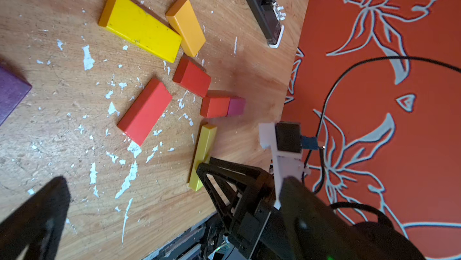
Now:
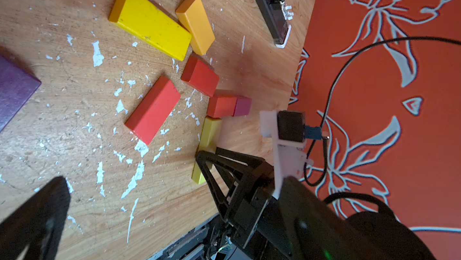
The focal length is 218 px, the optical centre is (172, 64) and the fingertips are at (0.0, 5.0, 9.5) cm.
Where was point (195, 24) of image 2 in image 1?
[185, 27]
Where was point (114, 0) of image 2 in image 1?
[104, 5]
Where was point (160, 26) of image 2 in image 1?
[149, 29]
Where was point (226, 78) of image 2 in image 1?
[219, 78]
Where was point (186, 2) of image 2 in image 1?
[176, 5]
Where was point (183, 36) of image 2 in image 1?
[173, 39]
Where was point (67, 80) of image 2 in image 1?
[58, 83]
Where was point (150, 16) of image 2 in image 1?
[139, 20]
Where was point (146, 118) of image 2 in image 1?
[138, 119]
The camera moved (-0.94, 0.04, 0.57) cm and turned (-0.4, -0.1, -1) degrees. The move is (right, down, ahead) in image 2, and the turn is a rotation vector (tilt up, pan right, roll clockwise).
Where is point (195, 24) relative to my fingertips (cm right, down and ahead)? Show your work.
Match in image 1: (185, 27)
Lens distortion: small
Corrected for the turn = (185, 27) rotated by (0.4, 0.1, 1) degrees = (186, 26)
Parallax in x = 186 - 195 = -9 px, too small to triangulate
Depth by eye ≈ 23.7 cm
Right of the camera ≈ 2.5 cm
Down from the camera ≈ -4.0 cm
From the fingertips = (right, down, depth) - fingertips = (2.5, -4.0, 23.7) - (0.0, 5.0, 9.5) = (2.5, -9.0, 14.2) cm
If I closed now, would that point be between the fingertips? no
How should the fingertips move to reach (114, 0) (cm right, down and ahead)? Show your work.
Match in image 1: (104, 5)
Lens distortion: small
Corrected for the turn = (104, 5) rotated by (0.4, 0.1, 1) degrees = (105, 2)
Parallax in x = 105 - 114 = -9 px, too small to triangulate
Depth by eye ≈ 17.9 cm
Right of the camera ≈ -4.8 cm
Down from the camera ≈ -4.9 cm
From the fingertips = (right, down, depth) - fingertips = (-4.8, -4.9, 17.9) - (0.0, 5.0, 9.5) = (-4.8, -9.9, 8.4) cm
If I closed now, would that point be between the fingertips? no
